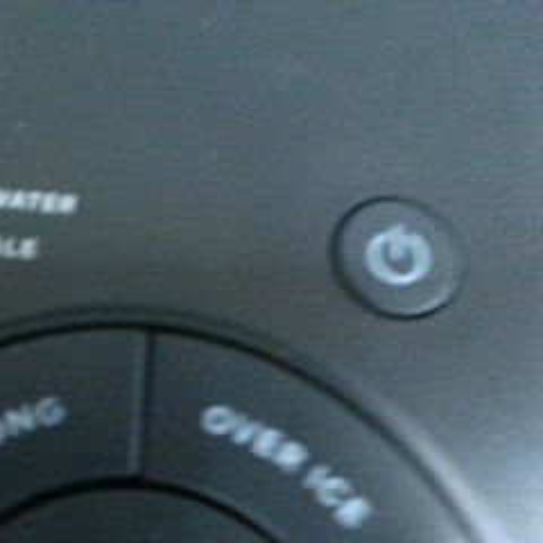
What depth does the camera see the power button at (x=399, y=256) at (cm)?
6.7 cm.
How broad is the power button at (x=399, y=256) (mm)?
12 mm.
